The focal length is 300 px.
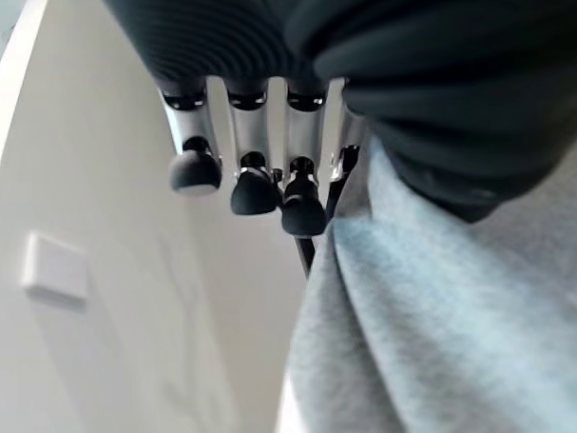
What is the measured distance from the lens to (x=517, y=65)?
0.04 m

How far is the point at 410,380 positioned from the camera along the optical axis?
6.2cm

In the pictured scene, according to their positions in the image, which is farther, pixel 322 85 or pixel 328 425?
pixel 322 85

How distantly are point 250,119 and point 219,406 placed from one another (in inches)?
22.73

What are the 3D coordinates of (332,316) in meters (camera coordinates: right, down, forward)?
(0.011, 0.025, 0.071)

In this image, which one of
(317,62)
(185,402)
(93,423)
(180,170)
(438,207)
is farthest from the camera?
(185,402)

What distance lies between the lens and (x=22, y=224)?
38.4 centimetres

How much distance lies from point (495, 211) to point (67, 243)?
51.0cm

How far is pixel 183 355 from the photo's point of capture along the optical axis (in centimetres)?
52.4

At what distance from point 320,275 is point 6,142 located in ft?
1.73

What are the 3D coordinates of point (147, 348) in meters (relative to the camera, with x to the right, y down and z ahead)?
(-0.219, 0.207, 0.462)

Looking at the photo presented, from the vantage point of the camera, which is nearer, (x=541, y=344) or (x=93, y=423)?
(x=541, y=344)

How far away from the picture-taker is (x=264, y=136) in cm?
13.1

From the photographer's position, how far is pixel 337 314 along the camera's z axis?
7.2cm

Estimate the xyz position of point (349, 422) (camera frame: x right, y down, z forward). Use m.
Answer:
(0.012, 0.042, 0.059)

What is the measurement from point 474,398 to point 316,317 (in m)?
0.04

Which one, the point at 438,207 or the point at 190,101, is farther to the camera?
the point at 190,101

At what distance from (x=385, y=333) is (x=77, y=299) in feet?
1.50

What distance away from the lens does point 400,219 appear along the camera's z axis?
0.257ft

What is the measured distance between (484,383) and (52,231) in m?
0.51

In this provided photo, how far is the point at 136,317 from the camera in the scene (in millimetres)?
474

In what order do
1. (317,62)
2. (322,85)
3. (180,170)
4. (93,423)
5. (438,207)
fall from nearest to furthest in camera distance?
(317,62) < (438,207) < (322,85) < (180,170) < (93,423)

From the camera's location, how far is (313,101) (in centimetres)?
10.6
